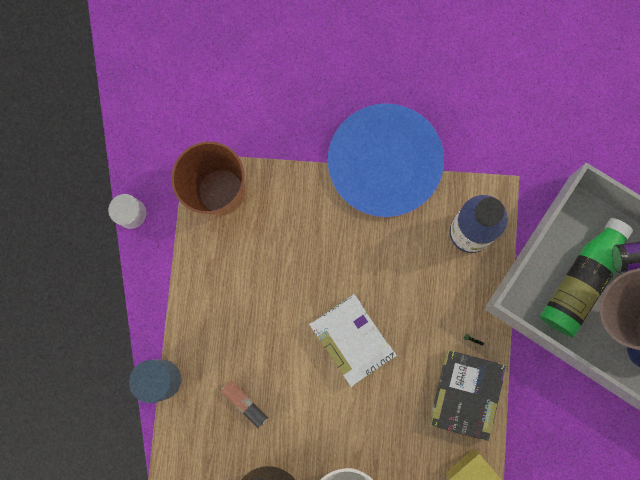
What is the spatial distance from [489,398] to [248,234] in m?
0.359

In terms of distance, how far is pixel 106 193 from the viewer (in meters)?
1.848

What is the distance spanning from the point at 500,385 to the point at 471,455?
0.089m

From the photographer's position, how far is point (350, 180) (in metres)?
0.971

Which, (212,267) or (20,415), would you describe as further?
(20,415)

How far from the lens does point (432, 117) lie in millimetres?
986

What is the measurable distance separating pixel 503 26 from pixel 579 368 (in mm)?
445

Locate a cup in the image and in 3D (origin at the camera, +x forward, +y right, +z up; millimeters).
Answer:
[209,179], at (988, -143, 78)

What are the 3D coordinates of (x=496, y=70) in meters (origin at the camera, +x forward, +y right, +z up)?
(0.990, 0.228, 0.219)

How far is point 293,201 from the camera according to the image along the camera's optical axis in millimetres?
982

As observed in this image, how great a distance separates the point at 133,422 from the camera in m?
1.769

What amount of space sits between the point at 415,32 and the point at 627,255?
390 millimetres

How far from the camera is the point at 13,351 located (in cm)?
180.9

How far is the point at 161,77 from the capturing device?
3.332ft

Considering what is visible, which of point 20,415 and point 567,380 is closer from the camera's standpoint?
point 567,380

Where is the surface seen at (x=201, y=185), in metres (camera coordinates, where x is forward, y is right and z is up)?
(0.988, -0.153, 0.070)

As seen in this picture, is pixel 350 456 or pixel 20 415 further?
pixel 20 415

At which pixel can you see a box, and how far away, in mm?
(352, 340), 924 mm

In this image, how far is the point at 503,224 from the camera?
84.5 cm
